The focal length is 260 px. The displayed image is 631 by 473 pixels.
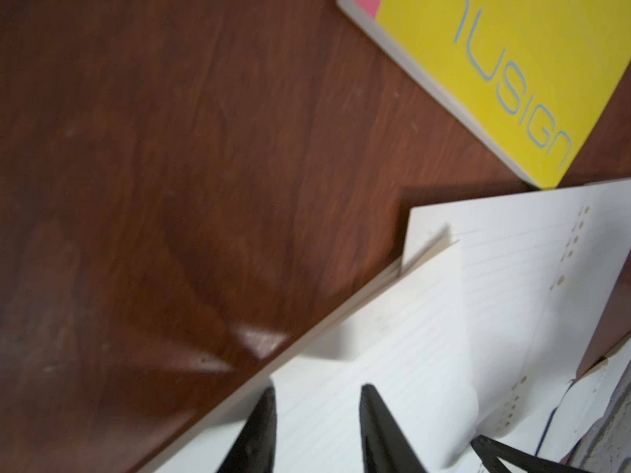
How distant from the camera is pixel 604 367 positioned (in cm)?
34.1

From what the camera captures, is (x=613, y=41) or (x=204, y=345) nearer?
(x=204, y=345)

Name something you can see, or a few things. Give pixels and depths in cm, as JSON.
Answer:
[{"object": "page", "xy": [399, 347], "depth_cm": 12.1}]

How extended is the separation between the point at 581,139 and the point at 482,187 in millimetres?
69

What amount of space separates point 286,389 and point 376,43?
4.38 inches

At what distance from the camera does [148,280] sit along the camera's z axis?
69 millimetres

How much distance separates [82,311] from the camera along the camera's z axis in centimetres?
6.4

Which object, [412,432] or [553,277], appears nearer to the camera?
[412,432]

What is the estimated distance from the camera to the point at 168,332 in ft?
0.245

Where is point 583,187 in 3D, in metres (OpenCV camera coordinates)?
(0.159, -0.027, 0.153)

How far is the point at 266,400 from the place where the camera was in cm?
8.3

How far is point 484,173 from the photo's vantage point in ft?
0.375

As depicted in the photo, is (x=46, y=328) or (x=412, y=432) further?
(x=412, y=432)

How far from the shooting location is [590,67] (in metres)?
0.117

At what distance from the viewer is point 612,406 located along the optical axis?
529 mm

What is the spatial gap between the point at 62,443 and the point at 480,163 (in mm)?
164

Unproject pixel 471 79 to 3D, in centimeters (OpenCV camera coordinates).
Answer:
(5.2, -4.9, 8.9)

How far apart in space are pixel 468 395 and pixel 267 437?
161 mm
